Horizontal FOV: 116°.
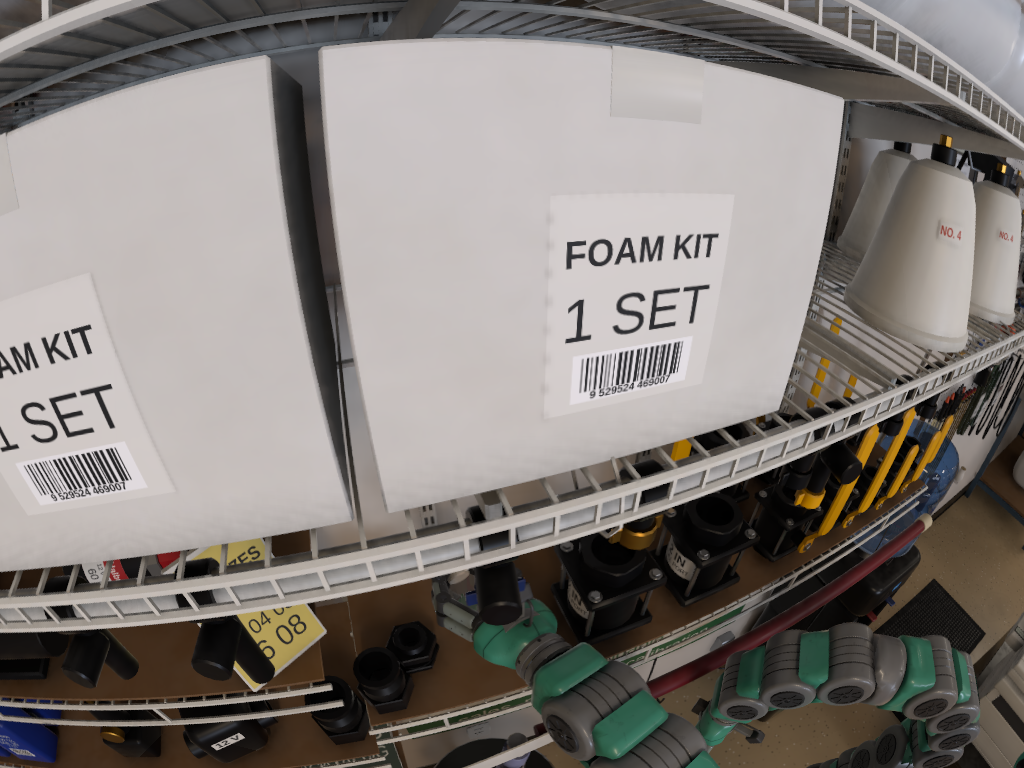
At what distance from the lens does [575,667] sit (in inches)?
16.37

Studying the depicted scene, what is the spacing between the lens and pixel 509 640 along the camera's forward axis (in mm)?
461

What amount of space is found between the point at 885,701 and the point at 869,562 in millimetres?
482

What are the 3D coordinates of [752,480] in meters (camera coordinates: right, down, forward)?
(0.471, 0.189, 0.902)

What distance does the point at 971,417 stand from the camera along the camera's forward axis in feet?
5.045

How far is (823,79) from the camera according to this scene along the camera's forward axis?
0.367 m

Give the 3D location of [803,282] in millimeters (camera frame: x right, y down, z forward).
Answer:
(178, -62, 270)

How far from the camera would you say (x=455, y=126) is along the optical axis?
167 mm

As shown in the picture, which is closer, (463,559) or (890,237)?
(463,559)

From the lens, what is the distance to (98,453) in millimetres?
175

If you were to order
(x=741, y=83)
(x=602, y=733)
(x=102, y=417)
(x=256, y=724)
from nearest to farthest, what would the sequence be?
(x=102, y=417) < (x=741, y=83) < (x=602, y=733) < (x=256, y=724)

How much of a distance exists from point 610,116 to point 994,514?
416.9 centimetres

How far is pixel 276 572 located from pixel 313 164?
43.2 centimetres

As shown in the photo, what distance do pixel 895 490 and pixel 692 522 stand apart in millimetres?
468

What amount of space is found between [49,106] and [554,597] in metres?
0.858

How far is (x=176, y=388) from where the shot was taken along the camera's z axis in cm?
17.8

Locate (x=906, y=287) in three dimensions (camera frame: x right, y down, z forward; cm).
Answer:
(42.1, -10.3, 41.9)

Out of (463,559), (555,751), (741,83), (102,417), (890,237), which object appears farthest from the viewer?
(555,751)

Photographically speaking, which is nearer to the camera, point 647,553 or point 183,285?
point 183,285

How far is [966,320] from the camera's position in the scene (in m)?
0.409

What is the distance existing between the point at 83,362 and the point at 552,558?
715 millimetres

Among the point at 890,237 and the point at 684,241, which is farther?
the point at 890,237

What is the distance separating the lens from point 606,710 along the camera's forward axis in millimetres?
373
